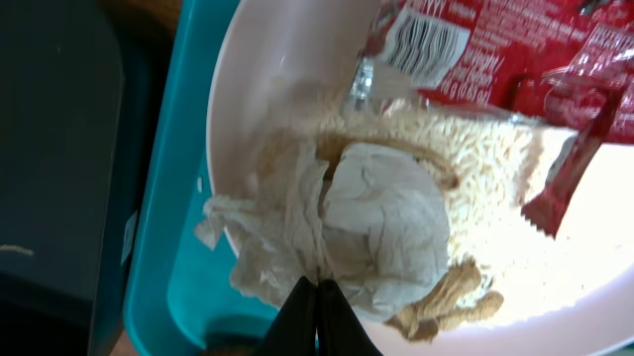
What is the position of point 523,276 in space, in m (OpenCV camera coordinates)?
(0.086, 0.041, 0.133)

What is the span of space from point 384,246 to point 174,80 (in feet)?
0.29

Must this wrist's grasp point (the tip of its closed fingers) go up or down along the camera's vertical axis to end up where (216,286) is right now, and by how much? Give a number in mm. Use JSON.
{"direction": "down", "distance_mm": 19}

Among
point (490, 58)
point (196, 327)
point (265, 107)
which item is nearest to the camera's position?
point (490, 58)

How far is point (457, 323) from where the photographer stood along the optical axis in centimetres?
12.9

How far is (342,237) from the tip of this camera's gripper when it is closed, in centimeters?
1.8

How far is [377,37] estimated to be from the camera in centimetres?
6.9

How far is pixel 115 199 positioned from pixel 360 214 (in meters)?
0.08

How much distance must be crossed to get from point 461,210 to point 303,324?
7.6 centimetres

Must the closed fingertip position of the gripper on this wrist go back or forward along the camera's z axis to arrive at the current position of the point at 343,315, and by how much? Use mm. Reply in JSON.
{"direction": "back", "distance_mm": 26}

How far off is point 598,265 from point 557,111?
7.4 cm

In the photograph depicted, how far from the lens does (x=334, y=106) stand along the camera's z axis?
114 mm

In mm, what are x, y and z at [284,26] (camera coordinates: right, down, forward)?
(-11, -49, 103)

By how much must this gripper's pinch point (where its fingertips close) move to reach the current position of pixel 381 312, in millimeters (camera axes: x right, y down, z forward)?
(21, 9, 7)

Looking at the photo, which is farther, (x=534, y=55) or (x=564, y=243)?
(x=564, y=243)

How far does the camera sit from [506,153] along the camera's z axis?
113mm

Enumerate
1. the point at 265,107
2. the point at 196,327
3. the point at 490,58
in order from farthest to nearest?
the point at 196,327, the point at 265,107, the point at 490,58

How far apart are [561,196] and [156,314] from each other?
0.18 metres

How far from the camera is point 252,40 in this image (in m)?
0.10

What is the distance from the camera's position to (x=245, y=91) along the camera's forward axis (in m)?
0.11

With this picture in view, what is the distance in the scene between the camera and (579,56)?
98 millimetres

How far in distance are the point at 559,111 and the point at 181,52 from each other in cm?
12.3

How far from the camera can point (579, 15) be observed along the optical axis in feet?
0.31

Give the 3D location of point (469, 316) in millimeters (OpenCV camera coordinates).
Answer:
(60, 55, 127)

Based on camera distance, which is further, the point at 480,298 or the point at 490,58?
the point at 480,298

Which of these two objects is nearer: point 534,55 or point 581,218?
point 534,55

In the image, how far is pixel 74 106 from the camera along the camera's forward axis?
0.13m
